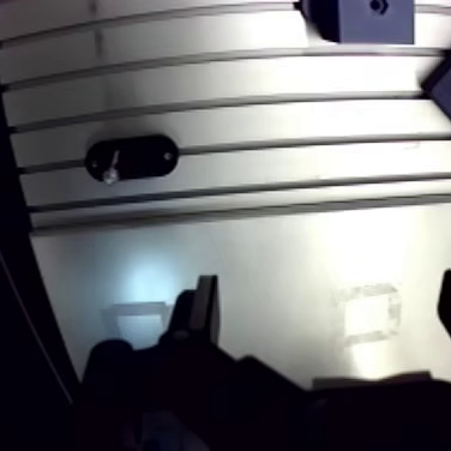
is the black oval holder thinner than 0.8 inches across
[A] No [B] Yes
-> [A]
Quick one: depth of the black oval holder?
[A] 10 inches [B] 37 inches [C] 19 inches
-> [C]
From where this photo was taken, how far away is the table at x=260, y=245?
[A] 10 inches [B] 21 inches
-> [B]
